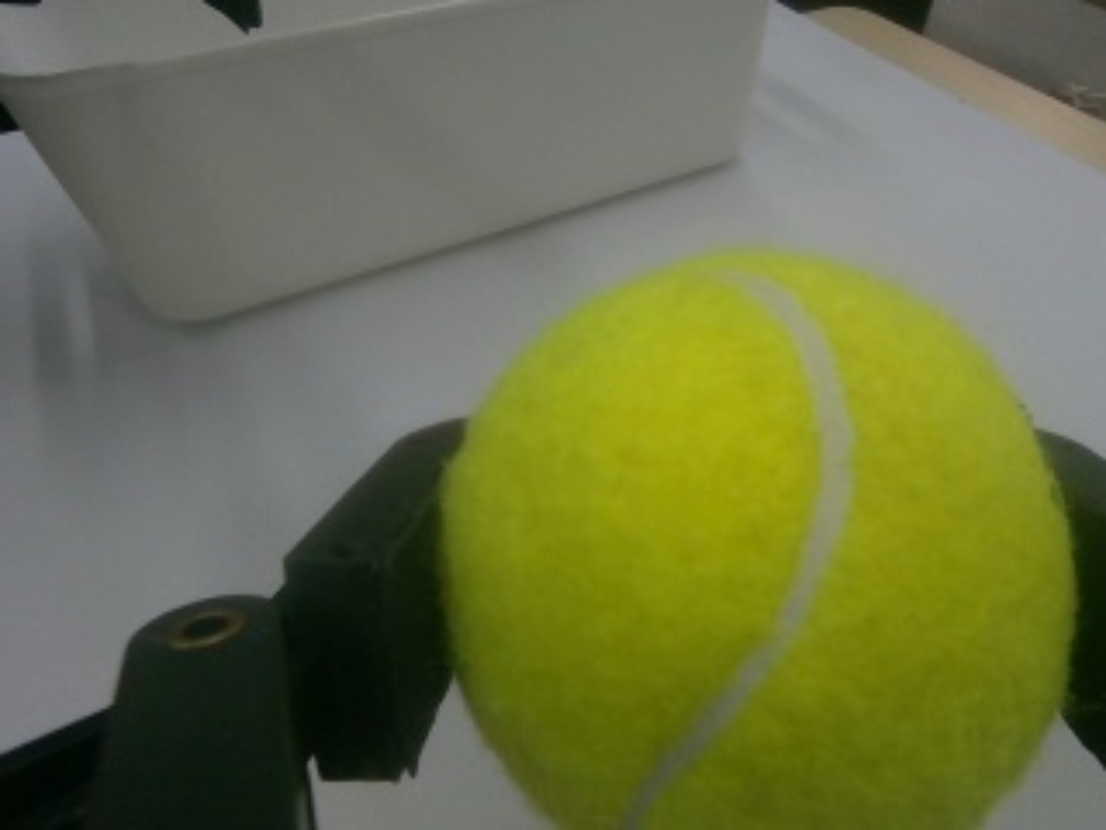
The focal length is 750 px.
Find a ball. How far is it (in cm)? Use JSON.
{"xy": [762, 555], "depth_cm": 5.9}
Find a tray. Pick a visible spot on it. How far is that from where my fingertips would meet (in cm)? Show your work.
Where the fingertips would meet: pixel (722, 458), depth ≈ 11.2 cm
Tray: pixel (381, 157), depth ≈ 26.5 cm
Ahead = object depth - fingertip depth = 26.5 - 11.2 = 15.3 cm
Right of the fingertips ≈ -10.8 cm
Down from the fingertips ≈ -9.7 cm
Distance = √(ahead² + right² + down²) = √(15.3² + (-10.8)² + (-9.7)²) = 21.1 cm
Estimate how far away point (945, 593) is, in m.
0.061
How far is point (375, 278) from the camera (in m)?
0.297
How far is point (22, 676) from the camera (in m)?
0.188
